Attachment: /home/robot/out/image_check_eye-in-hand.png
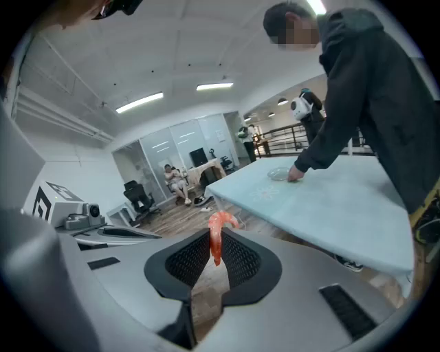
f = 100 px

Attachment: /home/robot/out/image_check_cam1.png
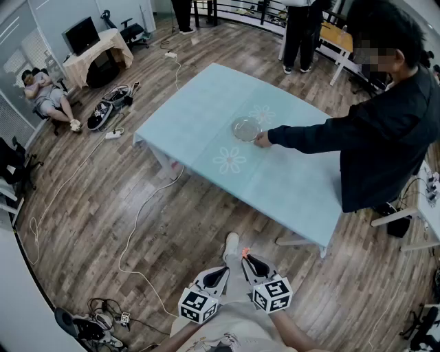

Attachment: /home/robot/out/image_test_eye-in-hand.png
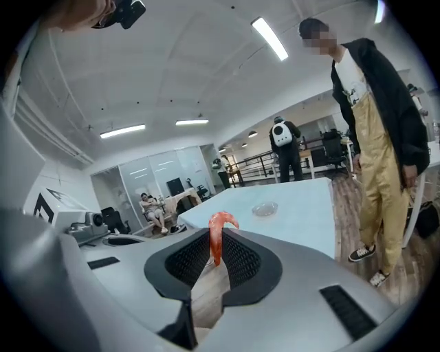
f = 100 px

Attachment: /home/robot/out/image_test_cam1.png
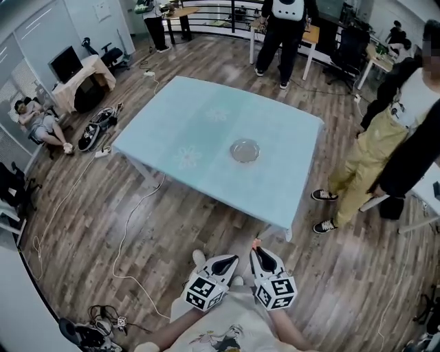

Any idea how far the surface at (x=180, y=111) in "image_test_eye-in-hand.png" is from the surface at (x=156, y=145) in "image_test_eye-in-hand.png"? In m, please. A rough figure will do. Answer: Roughly 1.5 m in a straight line.
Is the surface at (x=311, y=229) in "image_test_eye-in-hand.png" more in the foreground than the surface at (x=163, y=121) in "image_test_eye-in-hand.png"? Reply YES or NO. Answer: YES.
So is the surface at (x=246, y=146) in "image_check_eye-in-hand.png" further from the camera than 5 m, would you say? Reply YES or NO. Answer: NO.
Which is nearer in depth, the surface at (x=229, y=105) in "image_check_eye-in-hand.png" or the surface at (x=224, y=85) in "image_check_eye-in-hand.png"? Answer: The surface at (x=224, y=85) in "image_check_eye-in-hand.png" is closer to the camera.
